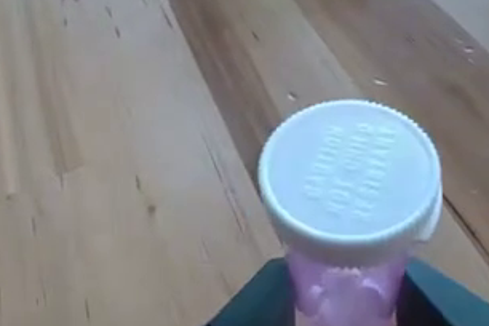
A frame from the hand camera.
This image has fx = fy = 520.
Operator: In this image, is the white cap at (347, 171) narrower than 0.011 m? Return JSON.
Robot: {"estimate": false}
